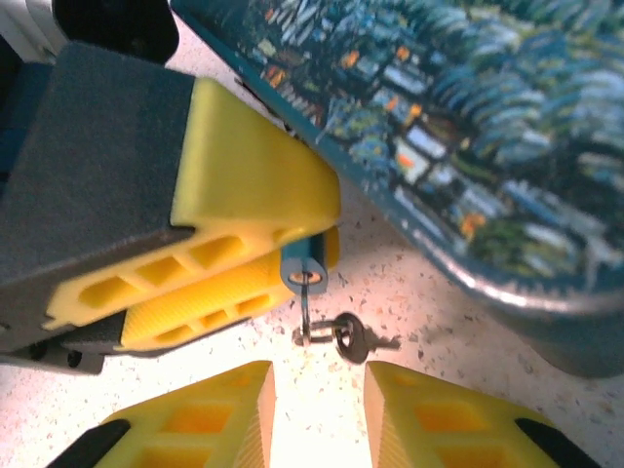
the surface at <162, 129> distance from viewpoint:
7.3 centimetres
the surface at <66, 23> z-depth:
11.0 centimetres
farther-by the surface at <382, 259> vs the surface at <261, 312>:
2.2 centimetres
nearest to cam (the surface at <445, 339>|the surface at <366, 246>):
The surface at <445, 339>
depth at the surface at <7, 327>:
7.2 centimetres
measured distance the surface at <7, 327> to the surface at <382, 259>:
10.9 centimetres
Euclidean distance the surface at <261, 312> to the surface at <445, 339>:
5.7 centimetres
